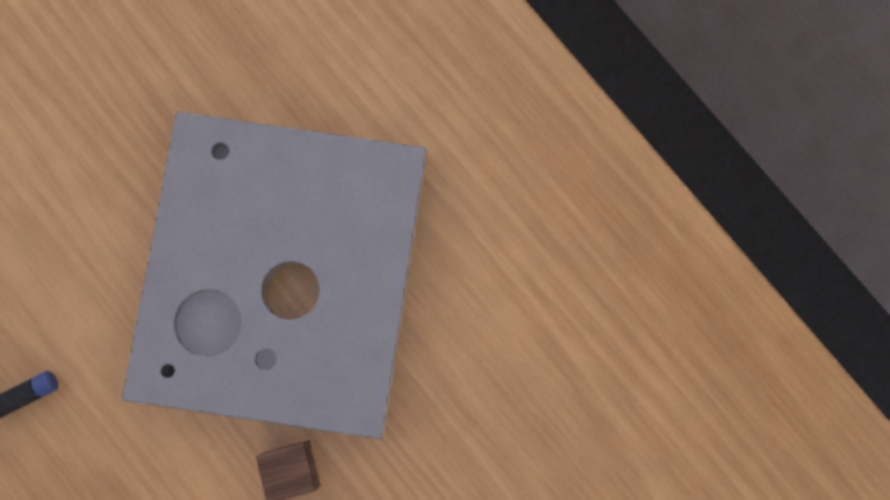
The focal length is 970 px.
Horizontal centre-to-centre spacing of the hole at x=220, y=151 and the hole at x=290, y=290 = 7.6 centimetres
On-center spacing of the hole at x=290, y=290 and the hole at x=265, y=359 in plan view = 3.4 centimetres
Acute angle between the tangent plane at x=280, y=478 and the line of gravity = 90 degrees
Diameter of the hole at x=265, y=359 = 1.0 centimetres
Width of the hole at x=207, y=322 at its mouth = 3.2 centimetres
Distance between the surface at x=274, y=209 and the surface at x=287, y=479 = 12.6 centimetres
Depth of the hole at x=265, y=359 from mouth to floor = 0.4 centimetres
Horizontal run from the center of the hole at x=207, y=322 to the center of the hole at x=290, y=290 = 4.1 centimetres
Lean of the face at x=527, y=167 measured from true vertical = 90 degrees
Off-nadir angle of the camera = 7 degrees
